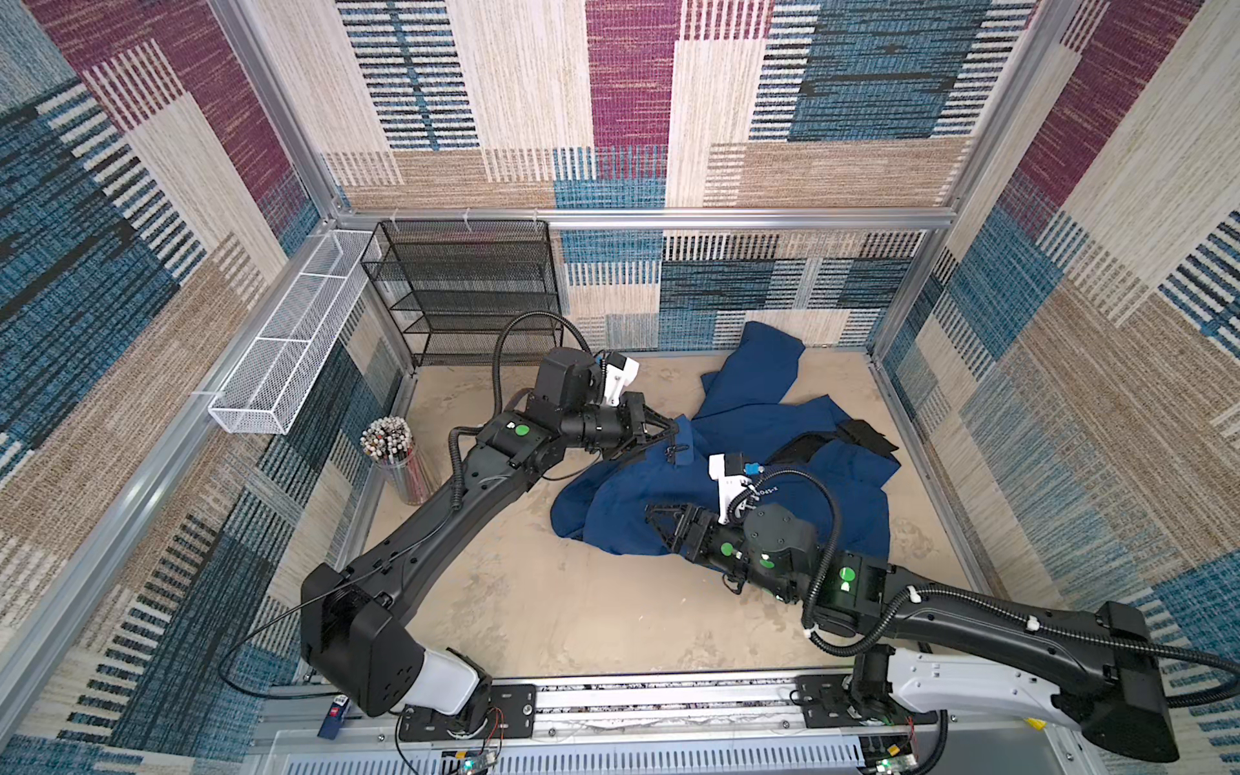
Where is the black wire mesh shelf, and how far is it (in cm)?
(458, 292), 111.9 cm
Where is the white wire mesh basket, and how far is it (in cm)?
(263, 394), 71.2 cm
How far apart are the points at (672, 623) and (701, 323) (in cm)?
68.5
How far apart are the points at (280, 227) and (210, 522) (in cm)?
48.2
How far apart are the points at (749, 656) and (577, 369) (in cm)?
56.5
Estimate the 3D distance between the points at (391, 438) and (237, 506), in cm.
22.7
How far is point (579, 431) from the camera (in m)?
0.614
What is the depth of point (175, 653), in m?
0.617
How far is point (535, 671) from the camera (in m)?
0.788
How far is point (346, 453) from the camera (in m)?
0.998
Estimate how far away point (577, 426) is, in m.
0.616
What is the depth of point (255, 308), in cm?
76.1
